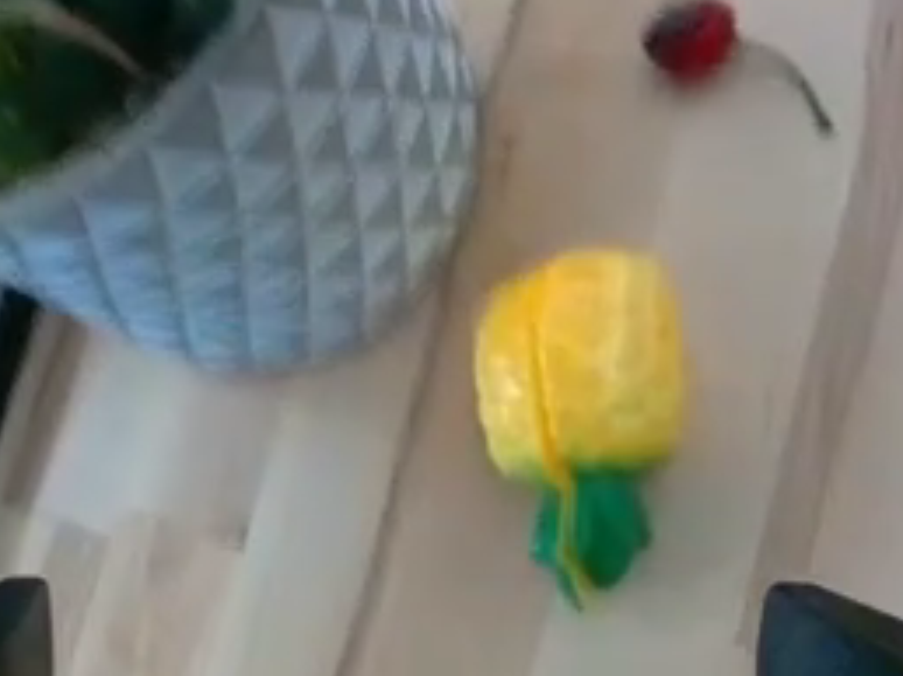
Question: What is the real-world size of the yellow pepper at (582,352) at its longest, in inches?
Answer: 3.0 inches

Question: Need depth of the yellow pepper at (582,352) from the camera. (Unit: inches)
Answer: 9.9 inches

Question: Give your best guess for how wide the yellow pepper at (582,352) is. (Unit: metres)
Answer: 0.044 metres

